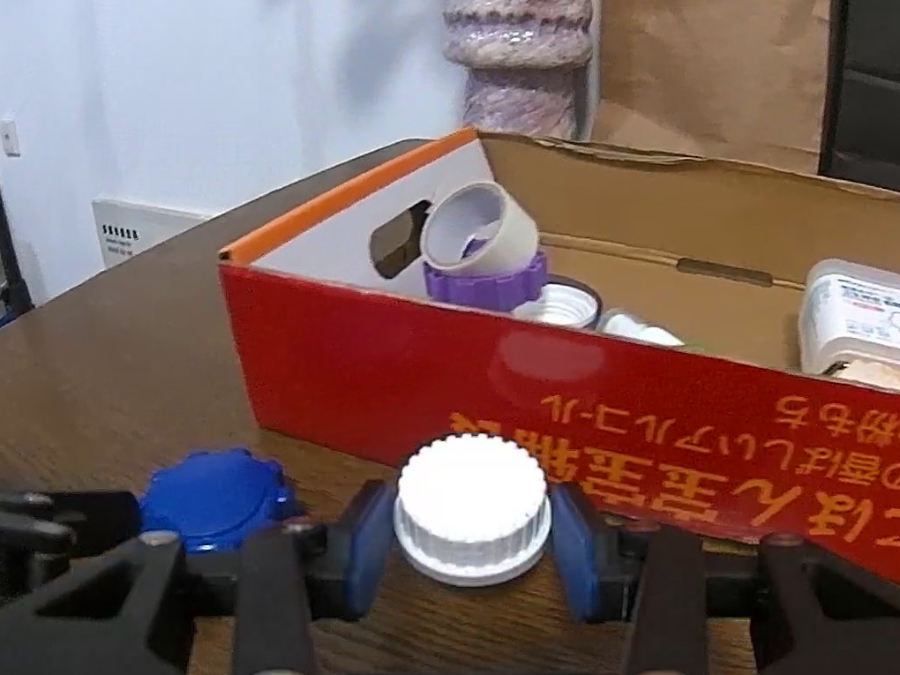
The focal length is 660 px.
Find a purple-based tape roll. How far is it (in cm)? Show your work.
Pixel: (484, 252)
Endpoints: (421, 260), (539, 238)
Span in pixels = sqrt((539 - 421)**2 + (260 - 238)**2) = 120 px
Physical span ~ 5.2 cm
Depth = focal length * physical span / span in pixels = 660 * 5.2 / 120 = 28.6 cm
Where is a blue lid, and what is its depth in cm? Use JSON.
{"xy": [215, 495], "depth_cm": 19.4}
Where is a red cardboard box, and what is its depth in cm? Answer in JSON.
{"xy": [648, 455], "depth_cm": 18.3}
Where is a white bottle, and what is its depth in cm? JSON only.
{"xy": [877, 323], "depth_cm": 23.2}
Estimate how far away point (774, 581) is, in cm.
7.8
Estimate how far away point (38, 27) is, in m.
1.01
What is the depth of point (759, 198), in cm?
35.2
